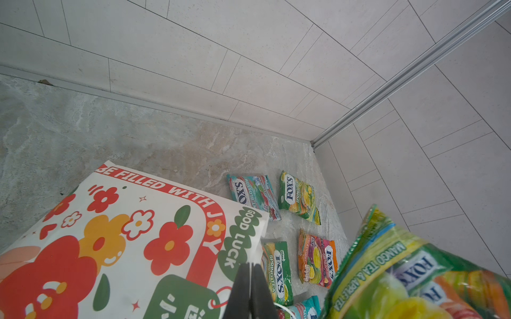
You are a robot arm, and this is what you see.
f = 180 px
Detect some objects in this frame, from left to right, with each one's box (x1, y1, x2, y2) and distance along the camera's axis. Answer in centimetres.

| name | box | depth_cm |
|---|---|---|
| floral paper gift bag | [0, 161, 269, 319] | 18.0 |
| teal candy bag | [227, 174, 281, 221] | 51.6 |
| green candy bag | [261, 241, 293, 306] | 45.5 |
| green candy bag | [278, 170, 321, 225] | 59.8 |
| orange candy bag | [298, 229, 337, 288] | 52.9 |

